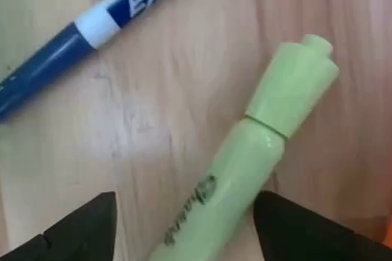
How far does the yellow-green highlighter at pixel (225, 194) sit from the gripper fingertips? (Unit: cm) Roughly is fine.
approx 2 cm

